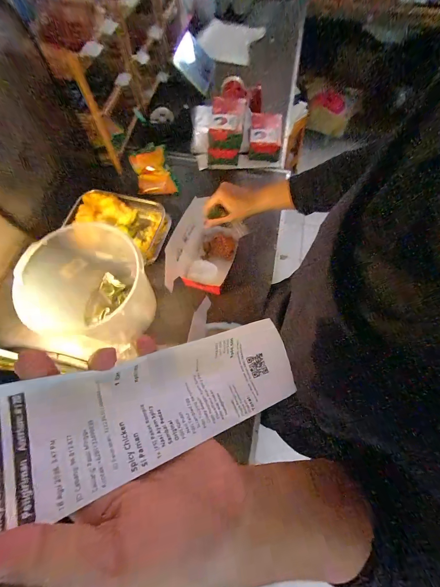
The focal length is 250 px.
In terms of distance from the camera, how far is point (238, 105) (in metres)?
0.844

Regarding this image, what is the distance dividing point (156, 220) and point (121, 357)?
0.427m

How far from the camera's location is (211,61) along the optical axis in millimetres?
971

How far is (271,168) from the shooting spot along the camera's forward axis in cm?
87.1

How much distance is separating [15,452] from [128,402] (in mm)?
62

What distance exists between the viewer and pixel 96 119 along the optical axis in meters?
0.693

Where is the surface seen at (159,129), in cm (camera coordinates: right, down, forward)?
(-21.9, -59.1, 89.0)

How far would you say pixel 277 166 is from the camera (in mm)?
870

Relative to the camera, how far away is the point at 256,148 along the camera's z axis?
2.833 feet

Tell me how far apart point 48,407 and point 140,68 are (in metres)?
1.105

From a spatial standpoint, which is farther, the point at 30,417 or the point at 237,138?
the point at 237,138

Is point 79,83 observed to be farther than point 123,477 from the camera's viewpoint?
Yes

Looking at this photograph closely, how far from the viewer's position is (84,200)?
2.467 feet

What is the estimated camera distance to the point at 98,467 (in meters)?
0.143

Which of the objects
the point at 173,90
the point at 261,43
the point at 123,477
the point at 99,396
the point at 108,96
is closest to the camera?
the point at 123,477

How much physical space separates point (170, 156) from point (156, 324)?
0.580 metres

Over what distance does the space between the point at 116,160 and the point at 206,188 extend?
0.322 m

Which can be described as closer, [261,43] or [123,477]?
[123,477]

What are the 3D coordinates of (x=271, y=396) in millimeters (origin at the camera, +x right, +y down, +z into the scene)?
(48, 96, 231)

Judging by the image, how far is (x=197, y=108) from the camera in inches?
36.59

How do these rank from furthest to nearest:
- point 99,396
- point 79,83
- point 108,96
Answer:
1. point 108,96
2. point 79,83
3. point 99,396

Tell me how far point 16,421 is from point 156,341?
1.739 ft

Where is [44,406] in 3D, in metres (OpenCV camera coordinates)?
(-0.107, 0.068, 0.150)
